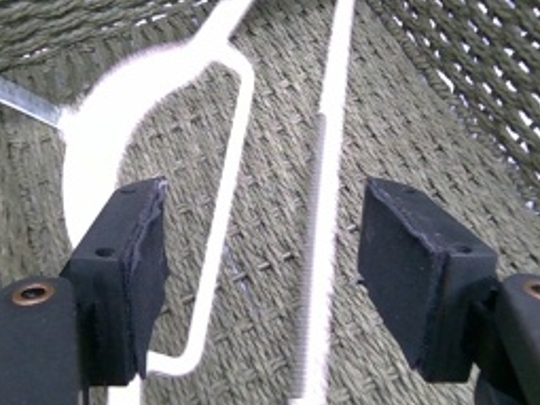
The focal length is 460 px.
**Report the depth value at the spot at pixel (198, 355).**
21.3 centimetres

**Report the depth value at the spot at pixel (325, 157).**
26.2 centimetres

**How far apart are the spot at pixel (90, 174) and the spot at pixel (325, 157) in real space, point to point?**
13.3 centimetres

**I'd like to know the distance between the spot at pixel (519, 261) and the spot at pixel (367, 54).**
15.1 centimetres

**Find the real distance, not the image one, between the spot at pixel (477, 71) and the spot at pixel (204, 240).**
17.1 centimetres

**Camera-to-spot at pixel (90, 174) range?**
25.4 centimetres

